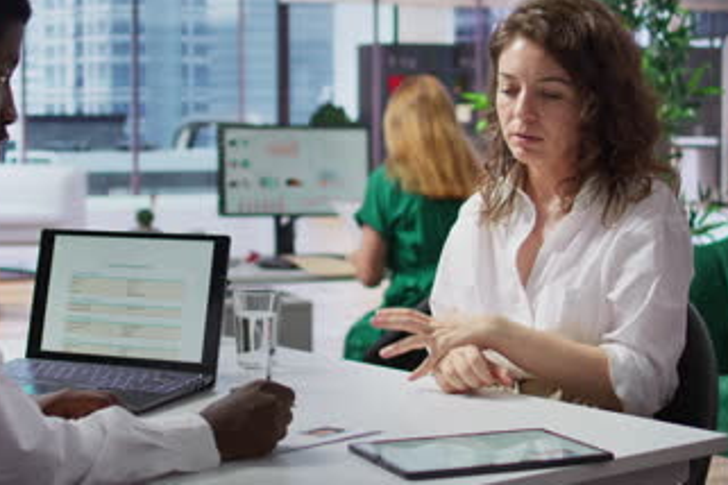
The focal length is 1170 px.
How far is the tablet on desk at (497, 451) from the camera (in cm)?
140.1
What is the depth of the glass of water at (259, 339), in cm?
184.8
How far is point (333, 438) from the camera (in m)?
1.531
